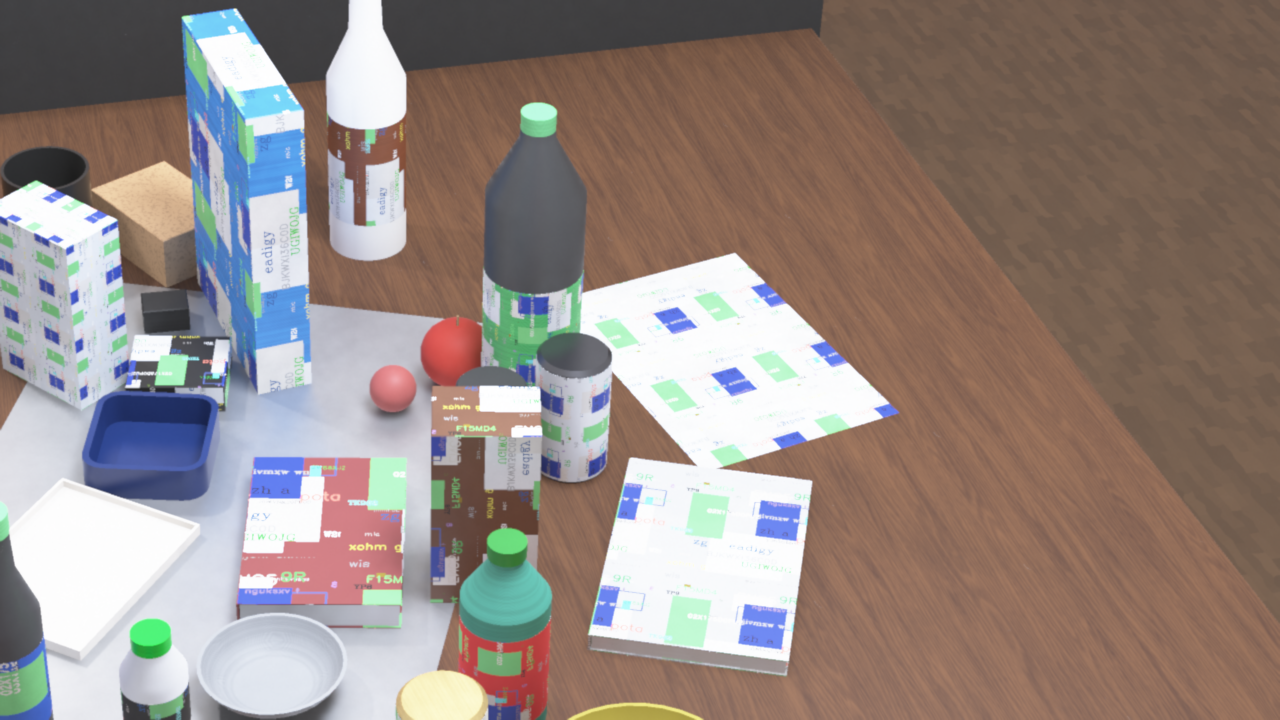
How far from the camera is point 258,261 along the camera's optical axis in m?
2.155

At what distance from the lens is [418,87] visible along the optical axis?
271.9cm

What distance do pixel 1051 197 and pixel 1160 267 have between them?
0.232 meters

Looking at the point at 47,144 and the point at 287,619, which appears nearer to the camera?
the point at 287,619

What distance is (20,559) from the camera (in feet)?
6.656

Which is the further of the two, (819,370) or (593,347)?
(819,370)

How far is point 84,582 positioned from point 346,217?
53.7cm

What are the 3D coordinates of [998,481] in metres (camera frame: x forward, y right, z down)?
(2.192, 0.321, 0.109)

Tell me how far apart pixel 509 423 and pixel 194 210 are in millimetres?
543

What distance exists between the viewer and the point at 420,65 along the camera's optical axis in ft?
9.016

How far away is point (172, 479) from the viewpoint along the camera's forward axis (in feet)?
6.868

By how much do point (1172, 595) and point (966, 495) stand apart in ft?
0.671

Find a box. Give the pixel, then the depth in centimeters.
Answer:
(153,221), 236.5 centimeters

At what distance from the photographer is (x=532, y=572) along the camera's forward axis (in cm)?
183.4

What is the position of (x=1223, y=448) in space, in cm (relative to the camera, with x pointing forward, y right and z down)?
(328.4, 78.3, 11.9)

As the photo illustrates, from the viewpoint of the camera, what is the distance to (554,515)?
211.9 cm

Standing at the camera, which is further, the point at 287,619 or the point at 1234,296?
the point at 1234,296

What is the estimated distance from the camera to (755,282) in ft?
7.986
